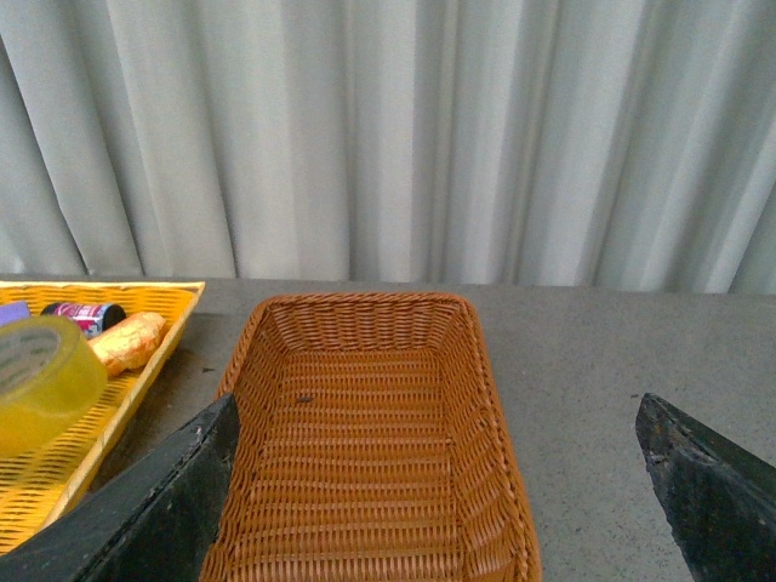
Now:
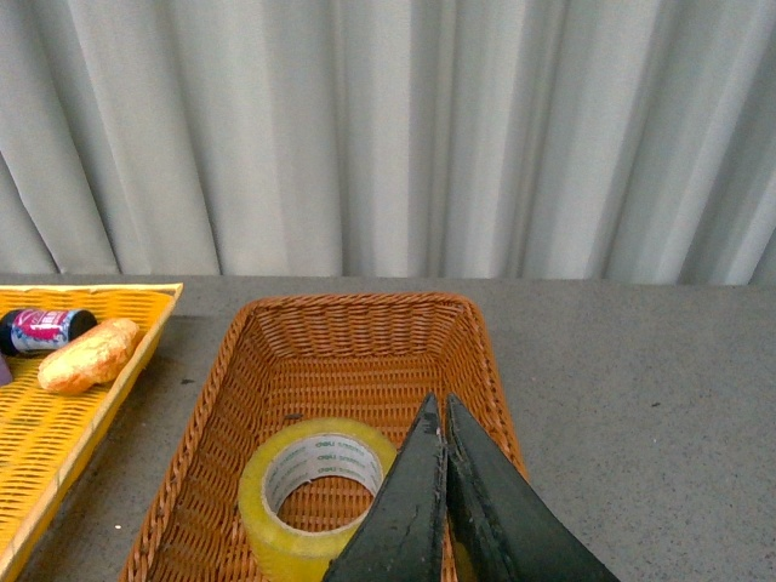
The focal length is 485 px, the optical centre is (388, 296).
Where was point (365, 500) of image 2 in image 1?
[368, 469]
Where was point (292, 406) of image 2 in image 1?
[304, 391]
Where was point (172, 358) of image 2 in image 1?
[193, 350]
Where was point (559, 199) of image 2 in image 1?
[551, 211]
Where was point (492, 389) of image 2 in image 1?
[484, 375]
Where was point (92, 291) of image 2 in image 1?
[123, 288]
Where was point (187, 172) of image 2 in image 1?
[209, 182]
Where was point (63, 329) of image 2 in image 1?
[98, 320]
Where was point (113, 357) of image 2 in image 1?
[143, 344]
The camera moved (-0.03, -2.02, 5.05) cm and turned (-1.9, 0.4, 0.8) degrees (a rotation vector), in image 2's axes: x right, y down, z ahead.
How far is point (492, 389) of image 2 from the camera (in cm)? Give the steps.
In image 1: (484, 375)
Lens distortion: small
Corrected for the turn = (484, 375) rotated by (1.9, -0.4, -0.8) degrees = (481, 357)
Disparity in y = 357 - 389 = -32 px
Pixels from centre = 357 - 296 = 61 px
Depth = (focal length · move down - pixels from centre · move ahead) / disparity = (485 · (-2.02) - 61 · 5.05) / (-32) = (-979.7 - 308.05) / (-32) = -1287.75 / (-32) = 40.2 cm
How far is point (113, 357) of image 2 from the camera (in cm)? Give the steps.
In image 1: (143, 344)
Lens distortion: small
Corrected for the turn = (143, 344) rotated by (1.9, -0.4, -0.8) degrees = (140, 331)
Disparity in x = 140 - 113 = 27 px
Pixels from centre = 140 - 388 = -248 px
Depth = (focal length · move right - pixels from centre · move ahead) / disparity = (485 · (-0.03) - (-248) · 5.05) / 27 = (-14.55 - (-1252.4)) / 27 = 1237.85 / 27 = 45.8 cm
